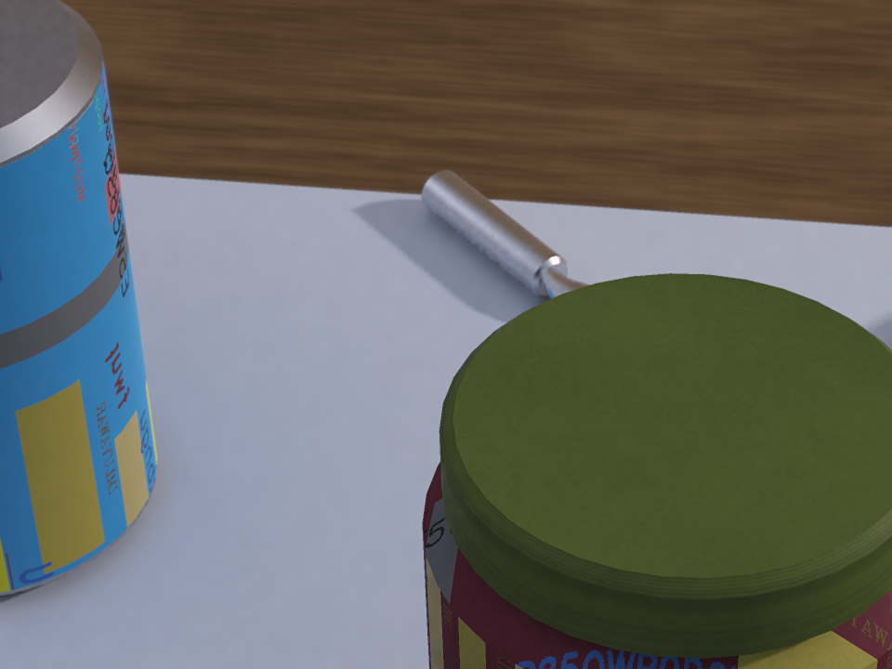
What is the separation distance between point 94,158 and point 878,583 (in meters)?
0.193

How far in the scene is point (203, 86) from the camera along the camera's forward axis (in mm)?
874

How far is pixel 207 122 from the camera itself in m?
0.883

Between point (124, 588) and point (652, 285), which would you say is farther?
point (124, 588)

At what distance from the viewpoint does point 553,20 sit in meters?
0.834

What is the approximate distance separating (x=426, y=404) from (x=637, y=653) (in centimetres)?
22.2

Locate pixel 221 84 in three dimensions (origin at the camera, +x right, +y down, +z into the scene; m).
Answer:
(-0.078, -0.087, 0.872)

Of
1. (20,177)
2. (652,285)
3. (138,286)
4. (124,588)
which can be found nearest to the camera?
(652,285)

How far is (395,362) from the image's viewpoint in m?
0.569

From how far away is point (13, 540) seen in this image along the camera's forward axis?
1.640ft

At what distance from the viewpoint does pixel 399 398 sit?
559 millimetres

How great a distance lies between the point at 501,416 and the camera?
13.99 inches

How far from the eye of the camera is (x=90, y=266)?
1.572 ft

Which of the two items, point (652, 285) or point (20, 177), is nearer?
point (652, 285)

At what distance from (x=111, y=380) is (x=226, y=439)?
0.056 meters

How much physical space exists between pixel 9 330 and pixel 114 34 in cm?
41.0

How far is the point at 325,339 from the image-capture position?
22.70 inches

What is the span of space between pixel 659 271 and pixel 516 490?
25.6 centimetres

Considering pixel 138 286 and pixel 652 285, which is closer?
pixel 652 285

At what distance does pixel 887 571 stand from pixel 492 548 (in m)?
0.054

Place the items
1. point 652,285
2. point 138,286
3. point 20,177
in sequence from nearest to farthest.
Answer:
point 652,285 → point 20,177 → point 138,286

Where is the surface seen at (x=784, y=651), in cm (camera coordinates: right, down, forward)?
(4.6, 4.3, 33.9)

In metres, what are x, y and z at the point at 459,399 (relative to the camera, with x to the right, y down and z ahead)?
(0.002, 0.009, 0.359)
